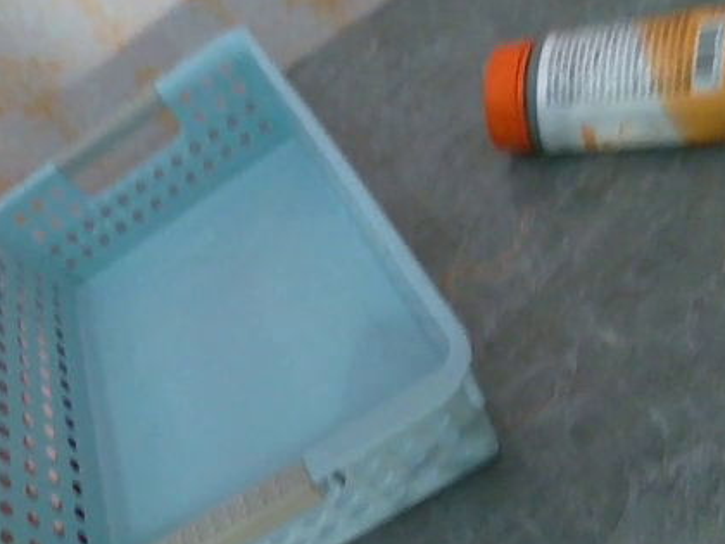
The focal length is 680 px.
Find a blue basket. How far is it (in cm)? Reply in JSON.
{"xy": [228, 380], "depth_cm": 36.7}
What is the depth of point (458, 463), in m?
0.260
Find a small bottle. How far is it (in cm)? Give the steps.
Pixel: (658, 82)
Edges: (615, 22), (635, 147)
Apparent span = √((635 - 615)² + (147 - 22)²) = 127 px
Real span ≈ 5.5 cm
Depth = focal length · real span / apparent span = 680 · 5.5 / 127 = 29.4 cm
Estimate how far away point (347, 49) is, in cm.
48.5
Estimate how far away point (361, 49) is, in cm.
47.6
